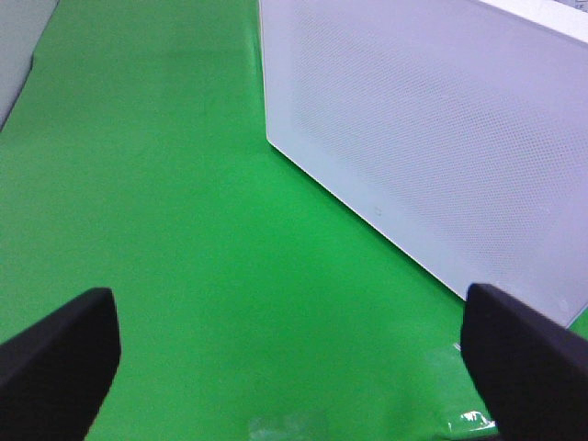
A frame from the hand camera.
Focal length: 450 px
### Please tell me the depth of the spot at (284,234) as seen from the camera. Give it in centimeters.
The depth is 47.1 cm.

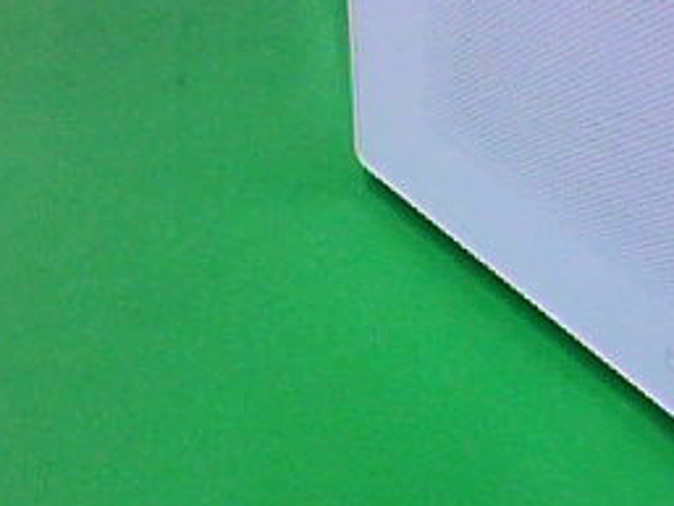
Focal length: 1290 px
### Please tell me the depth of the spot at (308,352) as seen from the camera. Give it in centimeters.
The depth is 49.6 cm.

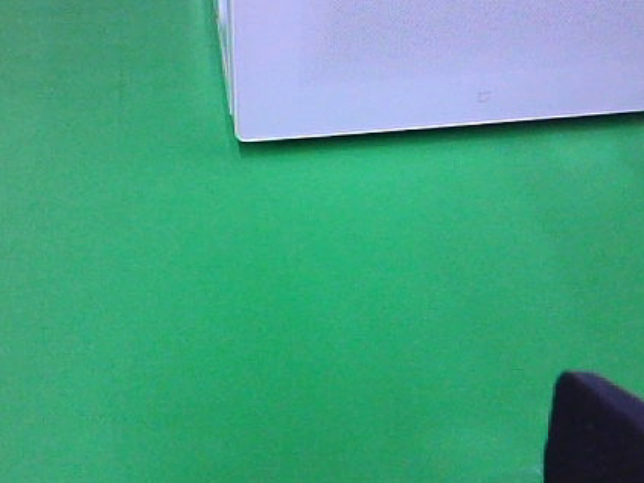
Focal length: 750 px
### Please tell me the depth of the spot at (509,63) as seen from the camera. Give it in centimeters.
The depth is 52.4 cm.

